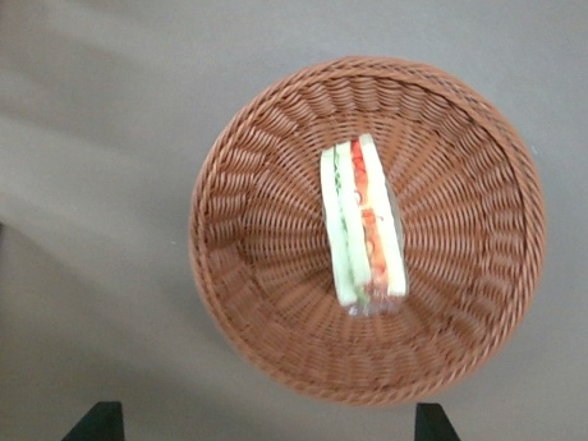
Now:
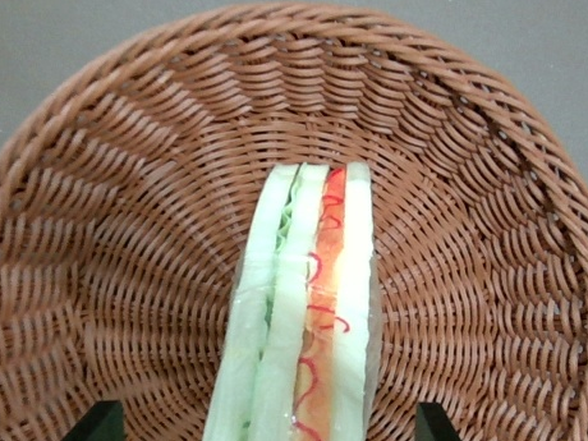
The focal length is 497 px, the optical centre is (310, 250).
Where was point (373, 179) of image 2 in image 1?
[377, 138]
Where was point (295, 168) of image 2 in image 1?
[333, 149]
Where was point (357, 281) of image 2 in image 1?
[381, 196]
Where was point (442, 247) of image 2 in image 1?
[430, 160]
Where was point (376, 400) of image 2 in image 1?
[423, 257]
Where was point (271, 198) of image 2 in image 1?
[326, 170]
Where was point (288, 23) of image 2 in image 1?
[303, 82]
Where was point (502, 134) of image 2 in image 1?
[434, 91]
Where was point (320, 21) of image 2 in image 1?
[318, 73]
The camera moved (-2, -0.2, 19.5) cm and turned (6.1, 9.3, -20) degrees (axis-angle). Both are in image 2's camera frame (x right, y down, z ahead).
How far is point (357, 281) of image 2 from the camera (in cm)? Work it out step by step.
Same point in image 1: (381, 196)
Lens distortion: small
Without the rotation = (381, 196) rotated by (-6.1, -9.3, 20) degrees = (306, 262)
Parallax in x = 306 - 357 = -51 px
Pixels from centre = 306 - 310 = -4 px
Depth = (focal length * move right - pixels from centre * move ahead) / parallax = (497 * (-2) - (-4) * 19.5) / (-51) = (-994 - (-78)) / (-51) = -916 / (-51) = 18.0 cm
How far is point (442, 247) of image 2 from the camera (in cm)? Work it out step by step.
Same point in image 1: (430, 160)
Lens distortion: small
Without the rotation = (430, 160) rotated by (-6.1, -9.3, 20) degrees = (361, 246)
Parallax in x = 361 - 442 = -81 px
Pixels from centre = 361 - 310 = 51 px
Depth = (focal length * move right - pixels from centre * move ahead) / parallax = (497 * (-2) - 51 * 19.5) / (-81) = (-994 - 994.5) / (-81) = -1988.5 / (-81) = 24.5 cm
